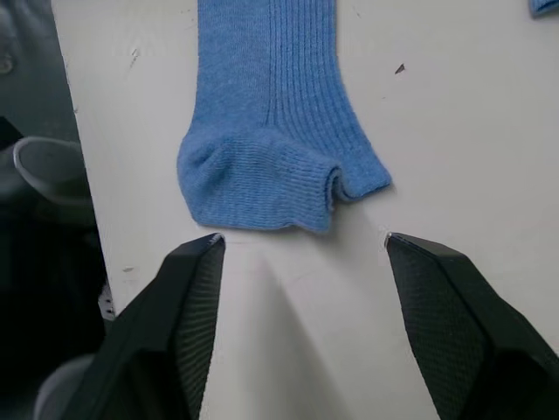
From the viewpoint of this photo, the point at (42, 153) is 334 mm away.
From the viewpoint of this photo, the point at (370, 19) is 175 mm away.
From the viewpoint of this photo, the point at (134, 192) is 163 mm away.
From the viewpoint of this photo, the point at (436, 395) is 73 mm away.
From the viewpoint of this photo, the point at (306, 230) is 136 mm away.
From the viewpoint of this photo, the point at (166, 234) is 150 mm away.
